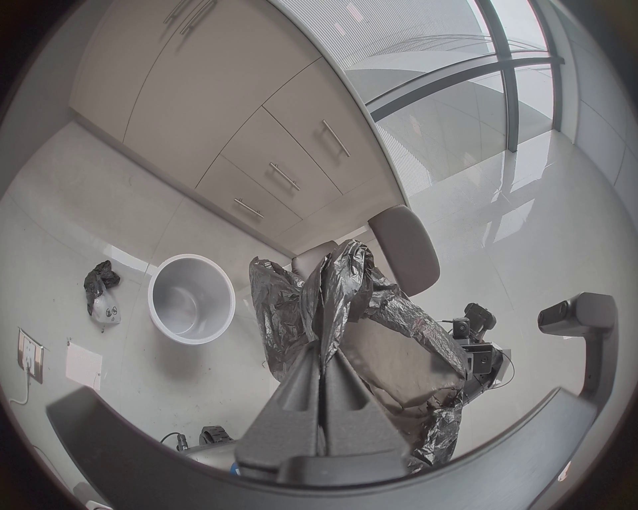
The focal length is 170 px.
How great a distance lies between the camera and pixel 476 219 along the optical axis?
103.3 centimetres

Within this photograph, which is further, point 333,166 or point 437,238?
point 437,238

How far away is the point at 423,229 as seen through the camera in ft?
2.10

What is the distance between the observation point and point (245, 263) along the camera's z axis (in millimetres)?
841

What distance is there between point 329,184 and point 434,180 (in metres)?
1.16

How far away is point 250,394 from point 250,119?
1.00 metres

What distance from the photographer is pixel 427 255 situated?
645mm

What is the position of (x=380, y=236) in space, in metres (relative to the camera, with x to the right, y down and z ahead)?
(0.257, -0.079, 0.697)

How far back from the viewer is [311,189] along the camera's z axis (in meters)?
0.67

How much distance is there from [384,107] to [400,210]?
604 millimetres

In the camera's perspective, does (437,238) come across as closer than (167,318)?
No

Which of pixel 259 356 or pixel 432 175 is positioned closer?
pixel 259 356

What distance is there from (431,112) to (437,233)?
0.86 metres

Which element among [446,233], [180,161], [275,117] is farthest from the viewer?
[446,233]

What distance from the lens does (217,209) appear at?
2.498 ft

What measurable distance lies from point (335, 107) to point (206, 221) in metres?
0.72

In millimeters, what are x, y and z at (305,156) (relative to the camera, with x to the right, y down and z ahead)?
(-45, -345, 545)

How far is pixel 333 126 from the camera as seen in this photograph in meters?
0.46

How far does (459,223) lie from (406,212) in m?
0.88

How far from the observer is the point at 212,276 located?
46.2 cm

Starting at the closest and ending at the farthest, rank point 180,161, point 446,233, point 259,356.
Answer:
point 180,161 < point 259,356 < point 446,233

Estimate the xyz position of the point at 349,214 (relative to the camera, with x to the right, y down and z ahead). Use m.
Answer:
(0.146, -0.196, 0.798)

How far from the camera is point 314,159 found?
55.8 centimetres
